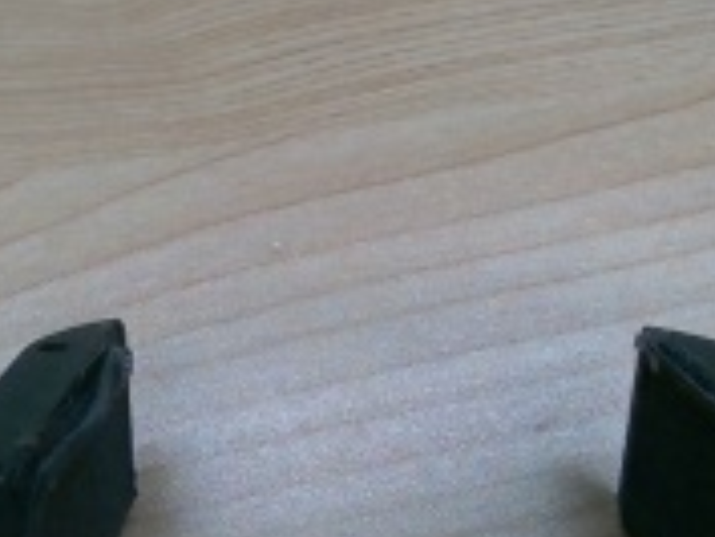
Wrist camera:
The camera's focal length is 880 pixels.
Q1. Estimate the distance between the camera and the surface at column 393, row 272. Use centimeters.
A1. 12.5 centimeters

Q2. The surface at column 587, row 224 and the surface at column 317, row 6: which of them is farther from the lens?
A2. the surface at column 317, row 6

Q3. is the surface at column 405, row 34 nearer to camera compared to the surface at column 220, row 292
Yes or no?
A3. no

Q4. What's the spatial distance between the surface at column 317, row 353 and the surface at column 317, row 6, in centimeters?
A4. 6.9 centimeters

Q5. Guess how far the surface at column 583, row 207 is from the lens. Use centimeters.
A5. 13.3 centimeters

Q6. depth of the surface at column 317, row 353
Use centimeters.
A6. 11.6 centimeters

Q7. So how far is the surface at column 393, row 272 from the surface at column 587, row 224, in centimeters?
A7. 3.0 centimeters

